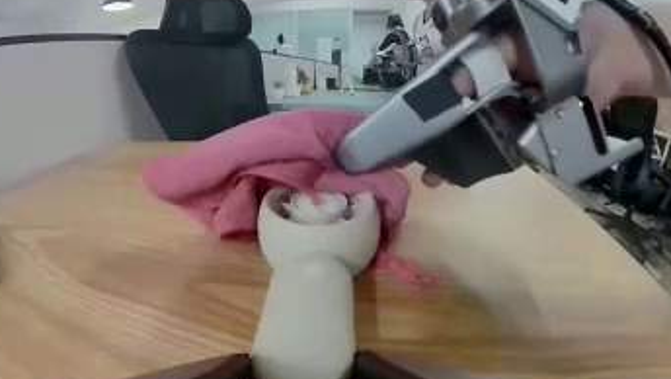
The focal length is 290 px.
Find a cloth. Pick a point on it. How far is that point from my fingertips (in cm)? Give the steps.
Where the fingertips would meet: pixel (330, 354), depth ~ 11.0 cm
Cloth: pixel (225, 174), depth ~ 18.1 cm
Forward = object depth - fingertip depth = 18.1 - 11.0 = 7.1 cm
Right of the fingertips ~ -6.1 cm
Down from the fingertips ~ -8.1 cm
Straight-line distance = sqrt(forward**2 + right**2 + down**2) = sqrt(7.1**2 + (-6.1)**2 + (-8.1)**2) = 12.4 cm
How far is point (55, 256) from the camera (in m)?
0.201
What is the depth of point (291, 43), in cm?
476.1
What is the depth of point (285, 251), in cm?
13.9
